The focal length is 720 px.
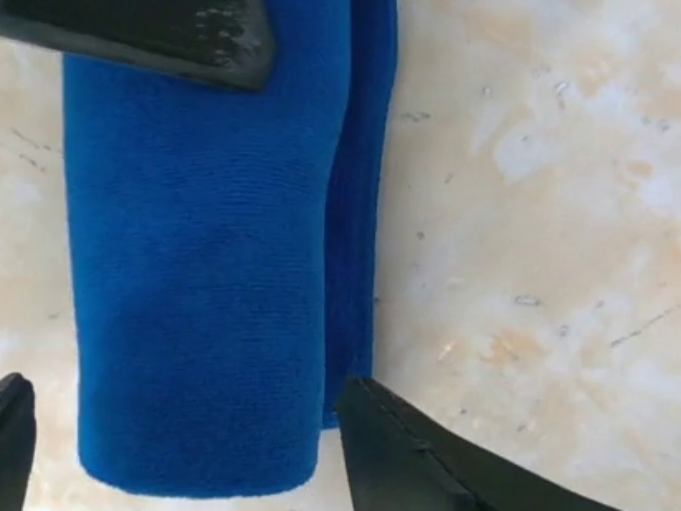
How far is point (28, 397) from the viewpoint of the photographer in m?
0.136

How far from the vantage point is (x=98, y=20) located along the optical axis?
121 millimetres

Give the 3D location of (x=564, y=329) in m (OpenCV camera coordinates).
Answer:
(0.061, 0.021, 0.214)

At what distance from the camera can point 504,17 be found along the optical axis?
208 millimetres

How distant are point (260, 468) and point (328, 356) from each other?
48 millimetres

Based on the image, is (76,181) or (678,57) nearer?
(76,181)

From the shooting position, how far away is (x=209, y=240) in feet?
0.520

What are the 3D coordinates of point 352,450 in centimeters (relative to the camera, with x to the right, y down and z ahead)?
(0.2, 3.8, 14.0)

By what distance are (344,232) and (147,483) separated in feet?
0.286

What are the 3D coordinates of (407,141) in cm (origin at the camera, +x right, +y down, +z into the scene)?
(1.8, -3.2, 21.1)

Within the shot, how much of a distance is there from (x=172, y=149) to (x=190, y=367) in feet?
0.163

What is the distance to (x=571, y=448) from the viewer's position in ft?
0.710

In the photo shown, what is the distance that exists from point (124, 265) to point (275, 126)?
0.152 ft

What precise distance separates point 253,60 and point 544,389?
12.7cm

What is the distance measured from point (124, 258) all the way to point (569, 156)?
0.411ft

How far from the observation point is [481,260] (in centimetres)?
21.3

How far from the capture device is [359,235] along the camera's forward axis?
20.6 centimetres

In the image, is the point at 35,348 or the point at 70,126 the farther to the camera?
the point at 35,348

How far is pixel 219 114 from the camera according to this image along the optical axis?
15.8cm

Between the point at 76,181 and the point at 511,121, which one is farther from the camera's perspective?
the point at 511,121

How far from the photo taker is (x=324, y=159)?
0.570ft
